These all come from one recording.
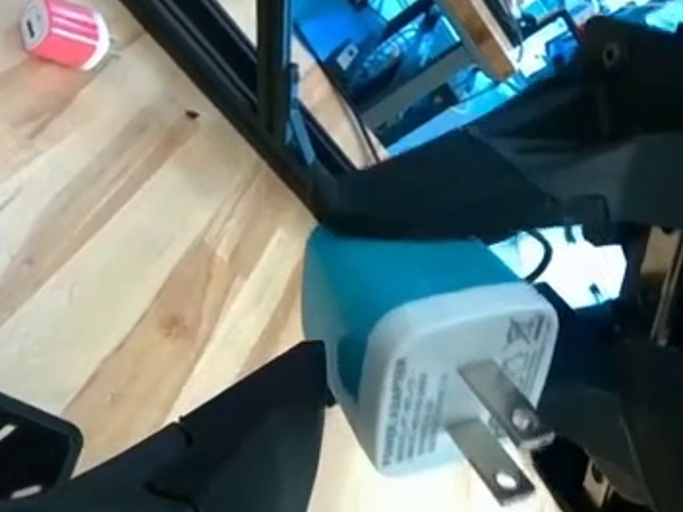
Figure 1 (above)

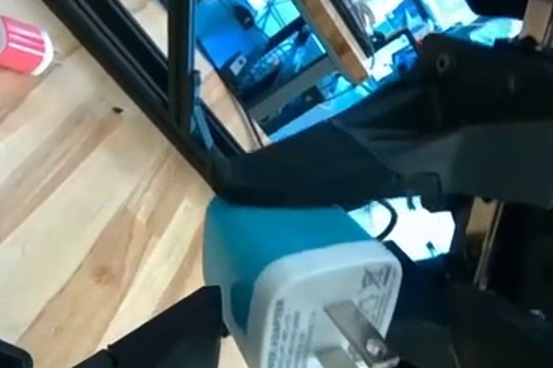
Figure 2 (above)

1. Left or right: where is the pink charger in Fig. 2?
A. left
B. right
A
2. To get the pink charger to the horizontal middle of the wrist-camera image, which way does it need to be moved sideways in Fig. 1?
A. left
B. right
B
